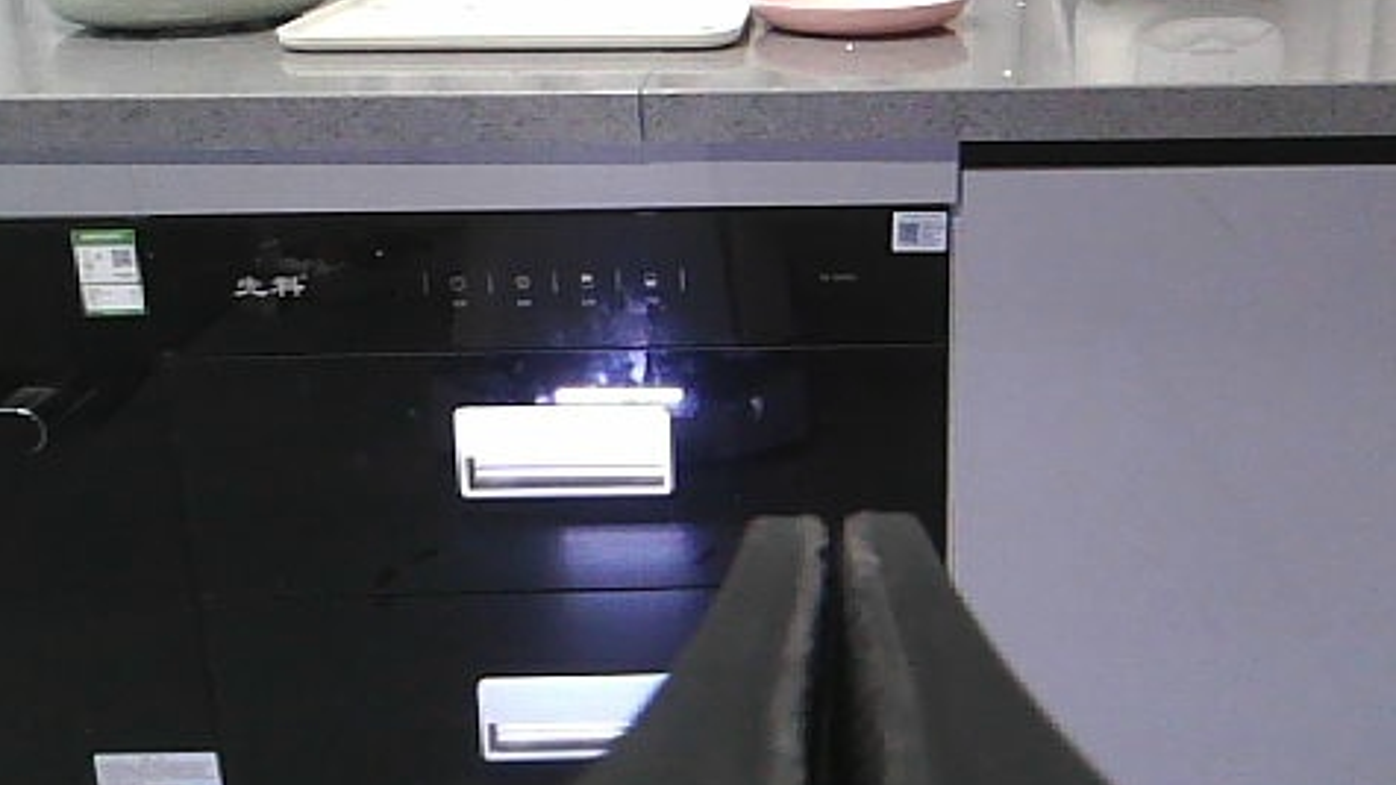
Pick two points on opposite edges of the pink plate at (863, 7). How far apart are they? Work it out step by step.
Physical size ≈ 17.8 cm
Edges: (753, 7), (962, 7)
Size in pixels = 962 - 753 = 209 px
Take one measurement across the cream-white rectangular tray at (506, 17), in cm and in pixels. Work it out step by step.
Physical size ≈ 38.6 cm
Edges: (298, 17), (745, 17)
Size in pixels = 745 - 298 = 447 px
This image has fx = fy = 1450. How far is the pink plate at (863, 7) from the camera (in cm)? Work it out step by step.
Distance = focal length · physical size / size in pixels = 1450 · 17.8 / 209 = 123.5 cm
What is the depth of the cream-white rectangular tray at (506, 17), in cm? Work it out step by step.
Distance = focal length · physical size / size in pixels = 1450 · 38.6 / 447 = 125.2 cm
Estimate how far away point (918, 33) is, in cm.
123.2
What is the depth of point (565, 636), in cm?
117.8
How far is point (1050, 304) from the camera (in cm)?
108.8
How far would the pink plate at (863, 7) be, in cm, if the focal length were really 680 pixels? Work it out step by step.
Distance = focal length · physical size / size in pixels = 680 · 17.8 / 209 = 57.9 cm
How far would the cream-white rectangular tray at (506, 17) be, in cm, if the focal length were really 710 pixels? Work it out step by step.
Distance = focal length · physical size / size in pixels = 710 · 38.6 / 447 = 61.3 cm
